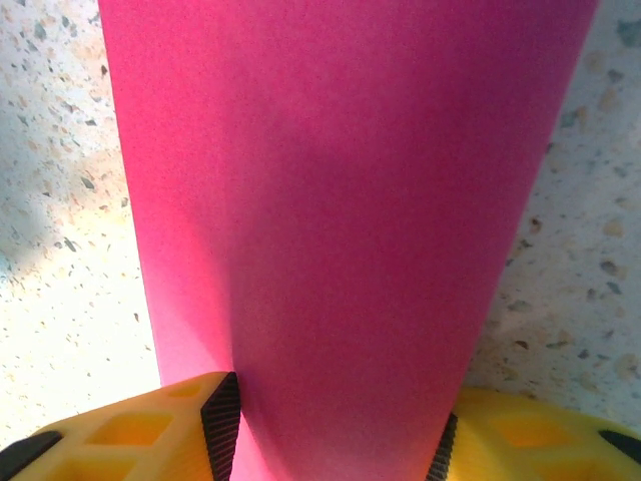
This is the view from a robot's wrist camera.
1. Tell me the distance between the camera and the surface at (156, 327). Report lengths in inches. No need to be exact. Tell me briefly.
Roughly 5in.
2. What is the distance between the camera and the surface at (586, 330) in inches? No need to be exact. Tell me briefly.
The surface at (586, 330) sits about 3in away.
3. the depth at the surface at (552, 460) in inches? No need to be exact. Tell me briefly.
Depth: 2in.
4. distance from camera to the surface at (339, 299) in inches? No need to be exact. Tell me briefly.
Somewhere near 3in.
